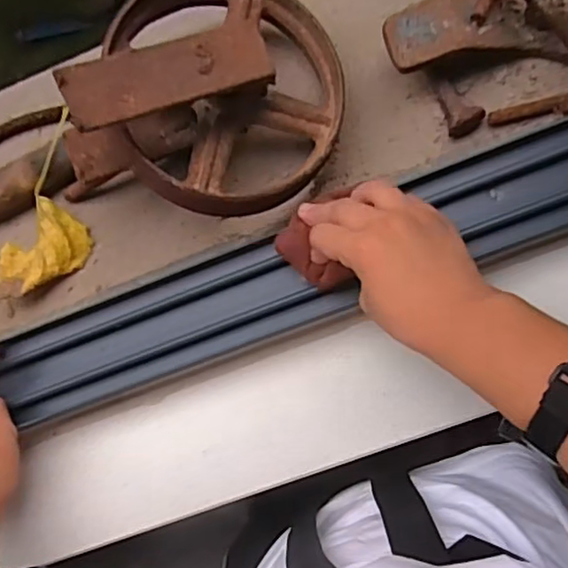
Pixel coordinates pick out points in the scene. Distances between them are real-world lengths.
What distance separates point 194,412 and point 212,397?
0.019m

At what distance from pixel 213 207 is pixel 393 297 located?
0.511 ft

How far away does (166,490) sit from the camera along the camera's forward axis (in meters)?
0.507

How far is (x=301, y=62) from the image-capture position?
0.538 metres

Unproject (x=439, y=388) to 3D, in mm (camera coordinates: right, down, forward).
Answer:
(120, 81, 472)

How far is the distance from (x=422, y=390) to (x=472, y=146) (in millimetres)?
199

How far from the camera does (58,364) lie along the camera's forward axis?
1.734 ft

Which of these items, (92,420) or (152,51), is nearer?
(152,51)

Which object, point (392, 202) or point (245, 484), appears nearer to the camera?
point (392, 202)

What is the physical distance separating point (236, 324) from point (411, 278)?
0.581ft

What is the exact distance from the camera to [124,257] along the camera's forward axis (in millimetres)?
550

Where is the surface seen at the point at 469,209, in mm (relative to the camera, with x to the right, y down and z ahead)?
(141, -55, 479)

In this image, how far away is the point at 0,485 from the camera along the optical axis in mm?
464

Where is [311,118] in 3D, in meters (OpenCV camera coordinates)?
(0.022, -0.125, 0.495)

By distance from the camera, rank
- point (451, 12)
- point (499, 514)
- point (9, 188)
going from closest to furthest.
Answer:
point (499, 514)
point (451, 12)
point (9, 188)

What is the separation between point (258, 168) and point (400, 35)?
0.483ft

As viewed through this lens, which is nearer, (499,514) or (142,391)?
(499,514)

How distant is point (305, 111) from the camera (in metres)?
0.494

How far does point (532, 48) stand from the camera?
0.501 metres

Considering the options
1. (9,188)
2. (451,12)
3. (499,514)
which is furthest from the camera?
(9,188)

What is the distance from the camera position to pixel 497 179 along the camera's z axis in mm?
495

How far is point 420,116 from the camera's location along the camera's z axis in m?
0.521

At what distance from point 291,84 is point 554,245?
247 millimetres
